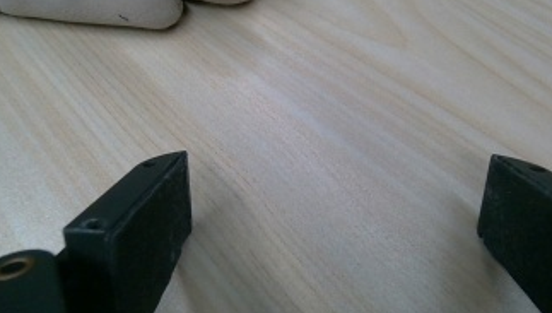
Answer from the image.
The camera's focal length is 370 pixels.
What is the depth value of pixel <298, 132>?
About 4.7 in.

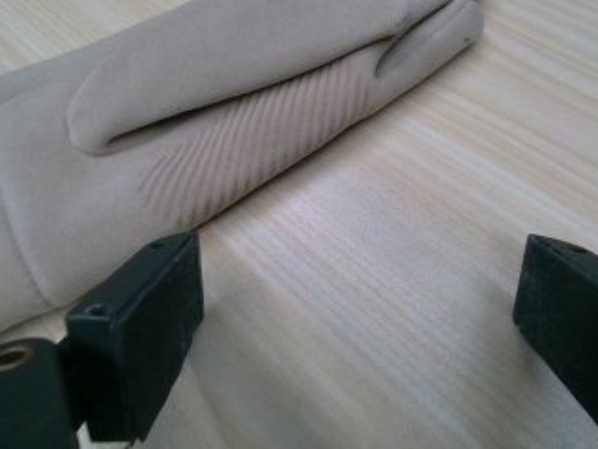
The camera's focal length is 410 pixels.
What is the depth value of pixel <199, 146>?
About 5.2 in.

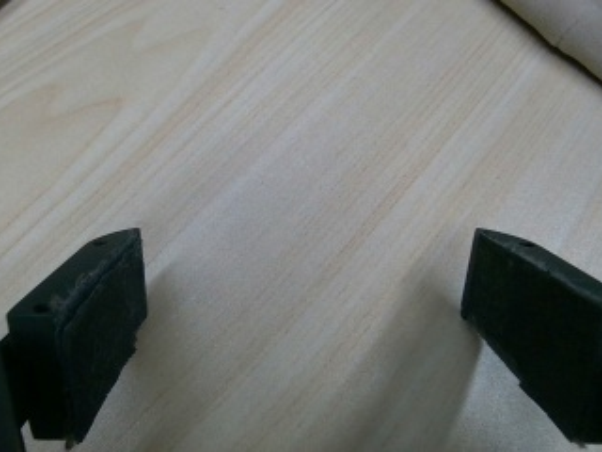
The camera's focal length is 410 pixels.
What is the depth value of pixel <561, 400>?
About 2.8 in.

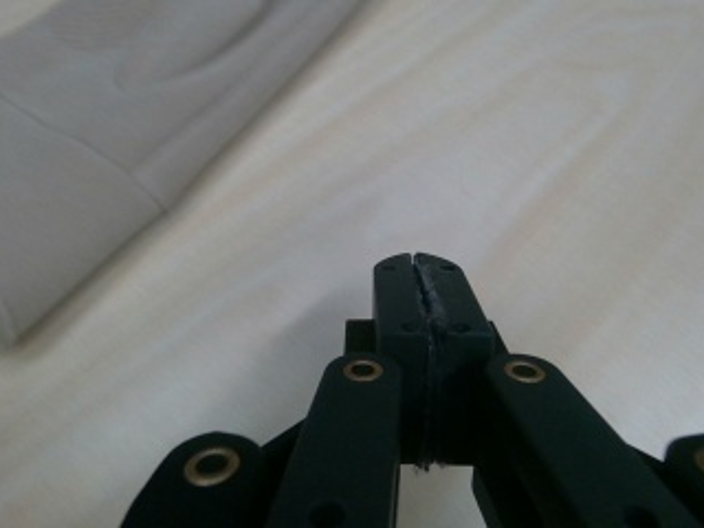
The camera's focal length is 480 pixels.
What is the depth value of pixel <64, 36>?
About 7.1 in.

